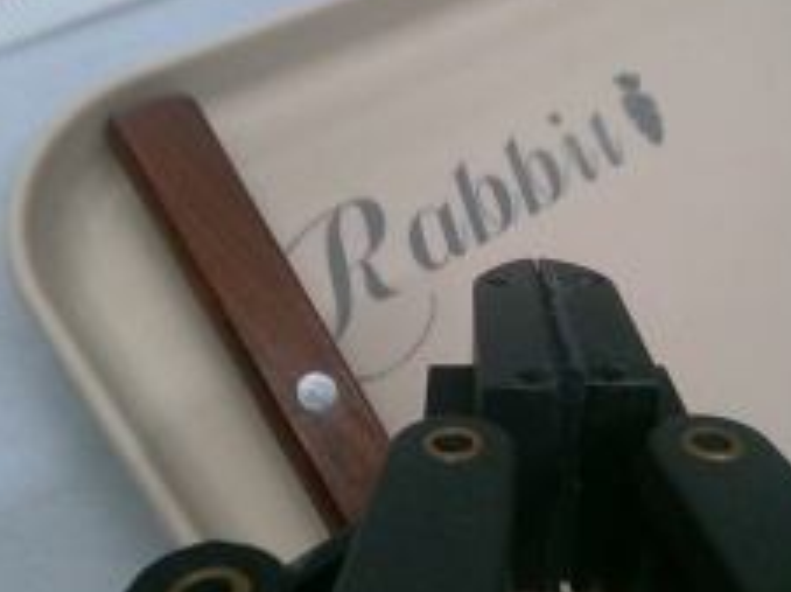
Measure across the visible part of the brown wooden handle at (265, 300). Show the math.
Physical span ≈ 1.4 cm
Opposite edges: (218, 328), (300, 281)
Span in pixels = √((300 − 218)² + (328 − 281)²) = 95 px
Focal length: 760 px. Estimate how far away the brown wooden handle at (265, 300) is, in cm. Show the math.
Depth = focal length × physical span / span in pixels = 760 × 1.4 / 95 = 11.2 cm
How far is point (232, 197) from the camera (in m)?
0.124
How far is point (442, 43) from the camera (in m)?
0.164
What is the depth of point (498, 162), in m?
0.153
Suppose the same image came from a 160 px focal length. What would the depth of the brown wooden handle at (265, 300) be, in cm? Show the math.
Depth = focal length × physical span / span in pixels = 160 × 1.4 / 95 = 2.4 cm
